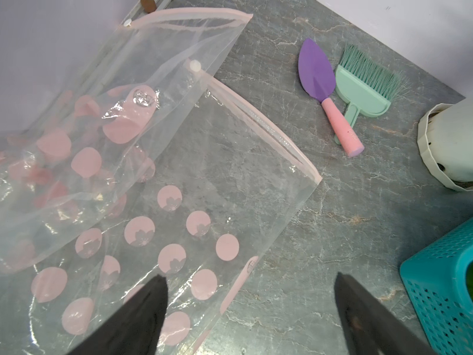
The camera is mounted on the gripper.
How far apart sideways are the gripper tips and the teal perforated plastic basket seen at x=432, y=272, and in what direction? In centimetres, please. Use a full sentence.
Lining my fingers up with the teal perforated plastic basket seen at x=432, y=272 takes a sideways move of 23.8 centimetres right.
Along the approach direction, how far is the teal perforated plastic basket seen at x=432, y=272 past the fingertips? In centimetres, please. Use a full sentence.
To be level with the teal perforated plastic basket seen at x=432, y=272, the gripper must still advance 11.2 centimetres.
